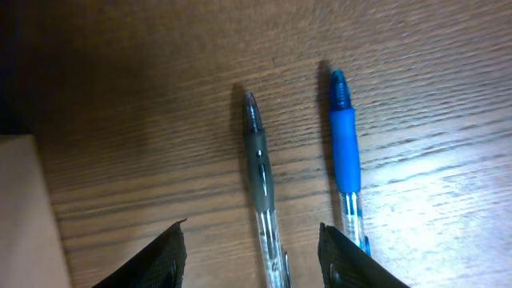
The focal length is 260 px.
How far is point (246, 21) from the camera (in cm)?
11.3
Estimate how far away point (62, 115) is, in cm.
12.6
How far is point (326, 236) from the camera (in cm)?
8.5
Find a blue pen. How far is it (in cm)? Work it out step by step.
Position in the image: (342, 115)
Edges: (333, 164), (359, 162)
Span in the image = sqrt((359 - 333)^2 + (164 - 162)^2) = 26 px
Real span ≈ 1.2 cm
Distance from the camera = focal length * real span / span in the image = 260 * 1.2 / 26 = 12.0 cm
